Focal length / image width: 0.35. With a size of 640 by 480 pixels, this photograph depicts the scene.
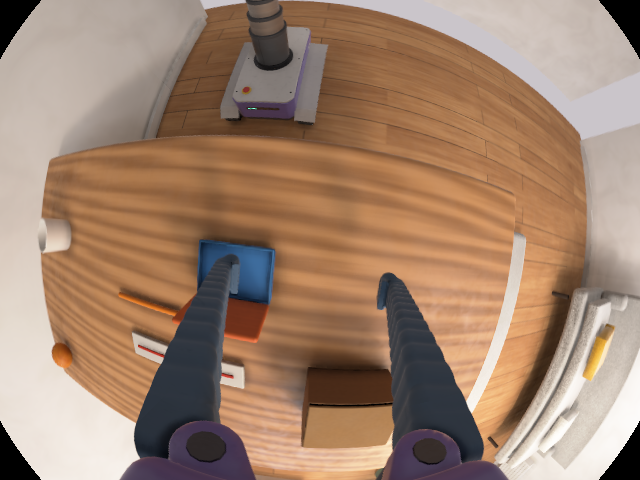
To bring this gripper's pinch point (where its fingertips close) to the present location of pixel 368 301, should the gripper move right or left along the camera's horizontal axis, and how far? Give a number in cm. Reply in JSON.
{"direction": "right", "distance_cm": 9.8}

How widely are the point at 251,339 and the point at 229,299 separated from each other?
0.101 m

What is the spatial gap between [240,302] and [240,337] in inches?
3.25

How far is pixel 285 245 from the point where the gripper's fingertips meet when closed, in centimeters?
8.6

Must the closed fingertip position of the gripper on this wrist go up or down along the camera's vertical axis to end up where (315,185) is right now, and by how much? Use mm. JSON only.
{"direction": "up", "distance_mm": 145}

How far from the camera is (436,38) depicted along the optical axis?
107.7 centimetres

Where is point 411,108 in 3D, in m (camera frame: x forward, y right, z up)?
(1.093, 0.551, 0.791)

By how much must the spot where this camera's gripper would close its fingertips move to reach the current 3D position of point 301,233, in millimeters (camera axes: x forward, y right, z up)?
(59, -15, 66)

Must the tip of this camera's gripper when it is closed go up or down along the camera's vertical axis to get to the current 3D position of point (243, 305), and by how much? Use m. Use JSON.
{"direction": "down", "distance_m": 0.046}

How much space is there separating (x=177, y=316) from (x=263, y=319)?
12.7 centimetres

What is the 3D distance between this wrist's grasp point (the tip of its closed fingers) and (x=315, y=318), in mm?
103

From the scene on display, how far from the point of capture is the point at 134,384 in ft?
1.152

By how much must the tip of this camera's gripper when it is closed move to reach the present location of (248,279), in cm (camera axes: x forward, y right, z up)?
(4.5, -10.1, -0.8)

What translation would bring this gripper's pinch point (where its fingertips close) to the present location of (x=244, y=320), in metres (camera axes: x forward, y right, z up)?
(-0.014, -0.091, -0.056)

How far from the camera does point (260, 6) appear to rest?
0.447 metres

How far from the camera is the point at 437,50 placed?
3.550 ft

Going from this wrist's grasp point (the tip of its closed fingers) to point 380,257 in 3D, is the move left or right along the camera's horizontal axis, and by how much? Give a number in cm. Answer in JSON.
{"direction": "right", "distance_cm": 11.7}

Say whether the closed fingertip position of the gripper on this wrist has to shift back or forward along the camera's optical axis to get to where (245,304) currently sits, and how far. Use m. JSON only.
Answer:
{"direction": "forward", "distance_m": 0.026}

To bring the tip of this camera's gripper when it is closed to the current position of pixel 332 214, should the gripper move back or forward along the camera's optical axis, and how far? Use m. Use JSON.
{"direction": "forward", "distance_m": 0.060}

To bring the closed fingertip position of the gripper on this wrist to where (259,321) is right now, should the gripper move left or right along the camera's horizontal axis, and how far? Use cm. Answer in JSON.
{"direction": "left", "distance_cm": 7.0}
